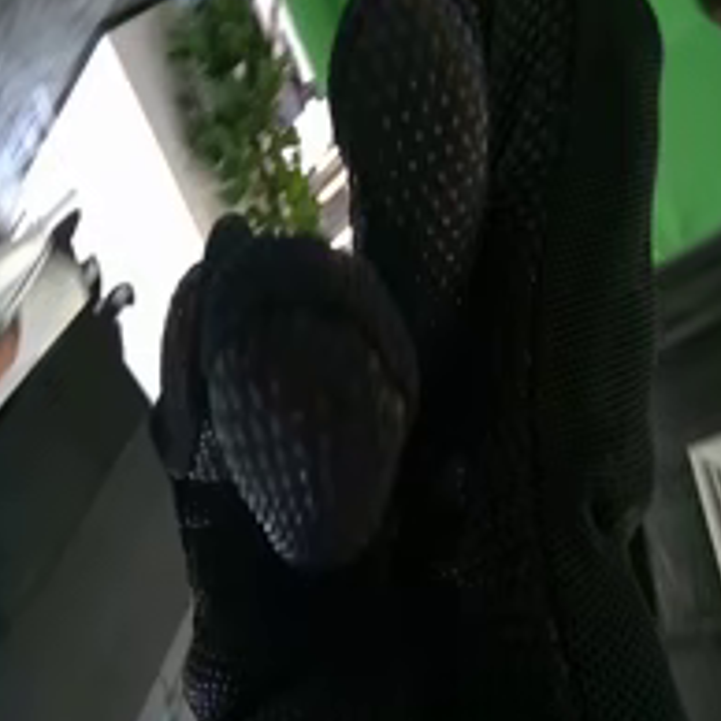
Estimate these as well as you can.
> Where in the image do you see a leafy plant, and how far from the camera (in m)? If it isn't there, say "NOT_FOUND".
(x=250, y=91), 2.8 meters
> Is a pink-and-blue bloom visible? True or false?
false
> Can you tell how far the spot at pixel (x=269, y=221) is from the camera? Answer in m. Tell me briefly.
It's 3.1 meters away.
